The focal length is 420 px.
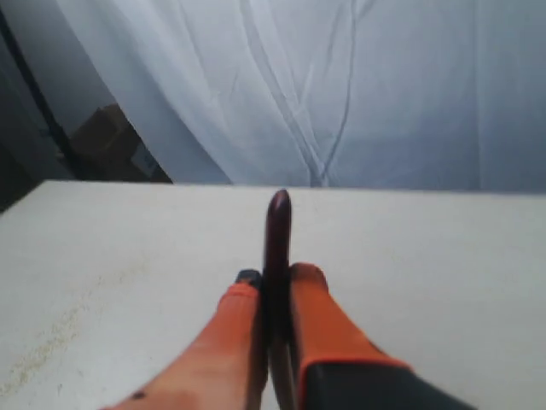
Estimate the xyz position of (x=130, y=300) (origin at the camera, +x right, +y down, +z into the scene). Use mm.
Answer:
(-168, 135, 503)

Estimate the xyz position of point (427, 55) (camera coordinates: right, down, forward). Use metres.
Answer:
(0.195, -0.164, 0.528)

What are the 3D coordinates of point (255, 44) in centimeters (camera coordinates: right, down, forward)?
(-2.4, -21.2, 63.0)

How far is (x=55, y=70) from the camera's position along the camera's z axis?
3.451ft

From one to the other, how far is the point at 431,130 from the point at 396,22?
0.514ft

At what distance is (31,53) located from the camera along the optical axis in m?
1.04

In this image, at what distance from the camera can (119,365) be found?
0.43 metres

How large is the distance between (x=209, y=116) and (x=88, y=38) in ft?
0.83

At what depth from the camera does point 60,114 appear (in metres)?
1.15

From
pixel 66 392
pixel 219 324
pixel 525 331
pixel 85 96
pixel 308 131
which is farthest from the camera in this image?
pixel 85 96

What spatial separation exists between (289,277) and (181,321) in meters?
0.38

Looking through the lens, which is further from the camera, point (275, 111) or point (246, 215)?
point (275, 111)

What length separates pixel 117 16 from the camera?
0.73 m

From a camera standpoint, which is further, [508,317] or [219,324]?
[508,317]

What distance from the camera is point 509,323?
13.85 inches

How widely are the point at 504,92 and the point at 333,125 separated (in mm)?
236

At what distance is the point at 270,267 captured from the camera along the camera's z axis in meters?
0.11

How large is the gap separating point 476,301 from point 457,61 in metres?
0.29

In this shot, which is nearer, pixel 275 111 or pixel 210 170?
pixel 275 111

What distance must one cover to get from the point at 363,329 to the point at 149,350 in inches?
8.61

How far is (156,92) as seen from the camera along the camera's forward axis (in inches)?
31.97

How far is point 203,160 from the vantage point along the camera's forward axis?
2.944 feet

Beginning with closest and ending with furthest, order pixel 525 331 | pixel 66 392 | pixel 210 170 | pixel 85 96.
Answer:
pixel 525 331 → pixel 66 392 → pixel 210 170 → pixel 85 96
